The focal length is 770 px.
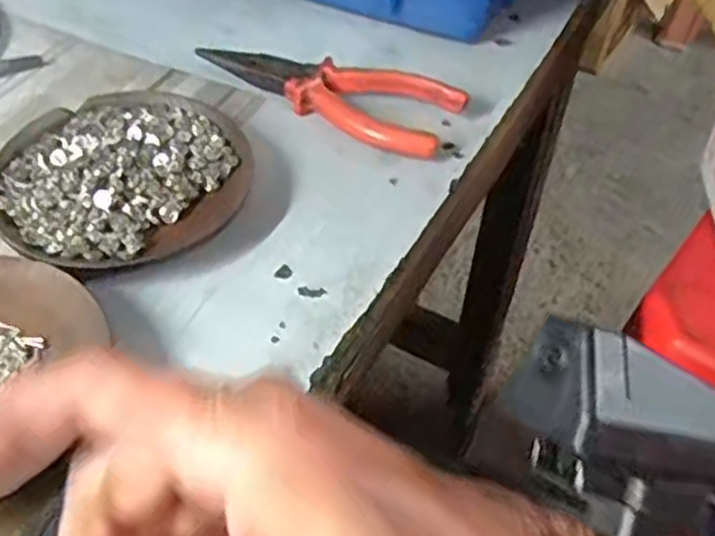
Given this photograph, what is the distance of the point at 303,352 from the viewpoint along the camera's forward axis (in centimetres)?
29.7

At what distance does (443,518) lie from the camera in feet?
0.562

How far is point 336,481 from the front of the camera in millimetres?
159

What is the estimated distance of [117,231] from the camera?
318 millimetres

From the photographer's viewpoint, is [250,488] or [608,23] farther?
[608,23]

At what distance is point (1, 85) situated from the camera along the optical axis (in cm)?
40.8

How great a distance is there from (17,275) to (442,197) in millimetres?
187

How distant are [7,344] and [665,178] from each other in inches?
52.80

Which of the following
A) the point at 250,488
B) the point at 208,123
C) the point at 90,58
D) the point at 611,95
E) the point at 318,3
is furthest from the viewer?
the point at 611,95

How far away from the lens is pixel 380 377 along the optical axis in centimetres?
81.4

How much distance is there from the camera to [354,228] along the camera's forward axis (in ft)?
1.132

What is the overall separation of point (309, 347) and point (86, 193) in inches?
4.70

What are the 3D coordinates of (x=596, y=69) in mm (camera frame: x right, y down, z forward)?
(502, -417, 1644)

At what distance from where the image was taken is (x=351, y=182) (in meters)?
0.367

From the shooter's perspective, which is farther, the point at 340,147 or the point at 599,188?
the point at 599,188

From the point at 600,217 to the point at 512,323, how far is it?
32.2 centimetres

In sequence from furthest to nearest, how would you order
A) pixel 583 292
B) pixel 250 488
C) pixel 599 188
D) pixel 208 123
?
pixel 599 188 → pixel 583 292 → pixel 208 123 → pixel 250 488

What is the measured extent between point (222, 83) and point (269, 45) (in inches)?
2.04

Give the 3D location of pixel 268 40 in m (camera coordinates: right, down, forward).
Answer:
(-0.053, -0.134, 0.454)

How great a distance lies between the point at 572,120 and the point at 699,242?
3.429ft

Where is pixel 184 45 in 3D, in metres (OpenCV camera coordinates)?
(-0.099, -0.128, 0.439)

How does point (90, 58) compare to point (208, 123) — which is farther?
point (90, 58)

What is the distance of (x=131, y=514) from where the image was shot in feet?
0.590
